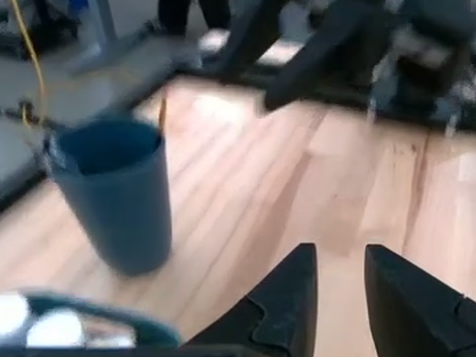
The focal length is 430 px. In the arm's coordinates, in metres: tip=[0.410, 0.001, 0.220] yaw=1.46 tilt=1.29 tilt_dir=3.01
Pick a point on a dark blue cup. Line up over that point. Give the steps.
Dark blue cup: pixel (116, 195)
Where the gripper would land: below the picture
Offset right in the picture ≈ -0.135 m
Offset up in the picture ≈ 0.168 m
Picture right, in the arm's axes = (cos(yaw), sin(yaw)) = (cos(1.46), sin(1.46)) = (0.111, 0.994)
Picture up, in the arm's axes = (-sin(yaw), cos(yaw)) = (-0.994, 0.111)
Move = offset right · picture right + offset up · picture up = -0.135 · (0.111, 0.994) + 0.168 · (-0.994, 0.111) = (-0.182, -0.116) m
Target = tip + move = (0.410, 0.001) + (-0.182, -0.116) = (0.228, -0.115) m
Distance to move = √((-0.182)² + (-0.116)²) = 0.216 m
Lined up to begin with (within 0.02 m)? 0.216 ≥ 0.02, so no
